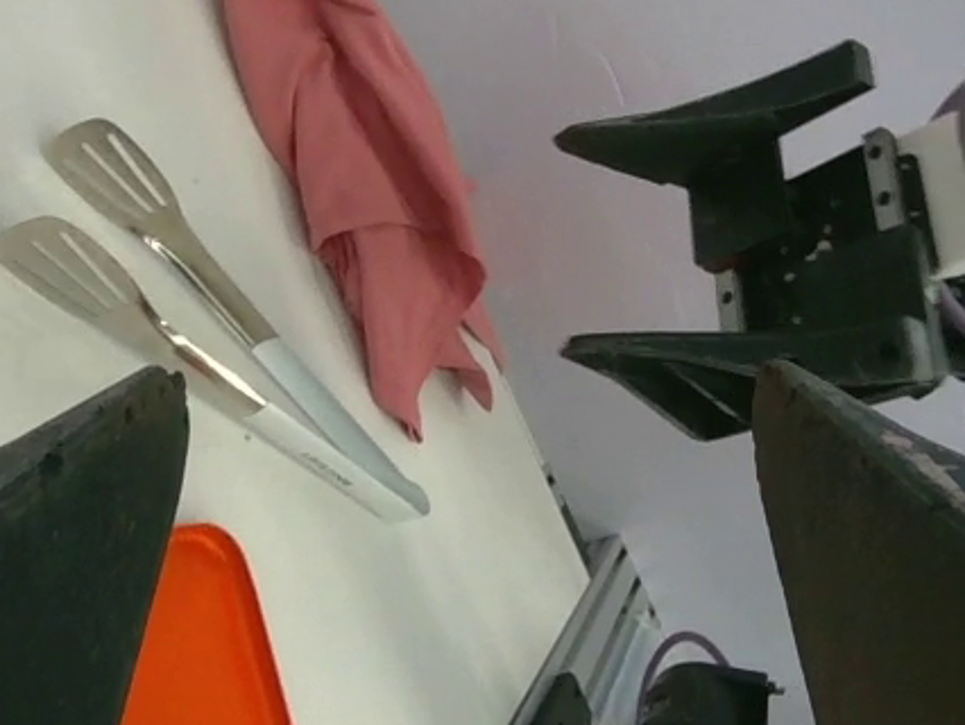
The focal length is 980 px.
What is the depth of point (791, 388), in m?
0.13
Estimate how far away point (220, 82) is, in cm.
59.6
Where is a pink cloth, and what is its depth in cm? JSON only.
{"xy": [338, 94], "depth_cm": 62.3}
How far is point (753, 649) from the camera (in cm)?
84.5
